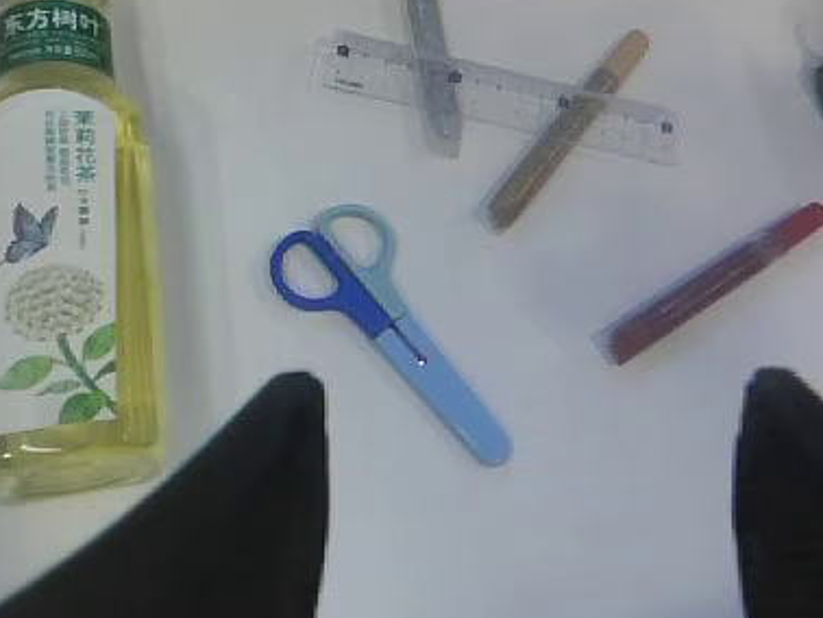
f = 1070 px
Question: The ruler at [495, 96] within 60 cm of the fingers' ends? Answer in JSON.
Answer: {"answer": true}

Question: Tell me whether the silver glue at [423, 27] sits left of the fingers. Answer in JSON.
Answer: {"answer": true}

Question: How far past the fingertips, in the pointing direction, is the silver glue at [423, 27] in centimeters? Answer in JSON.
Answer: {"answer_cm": 37.6}

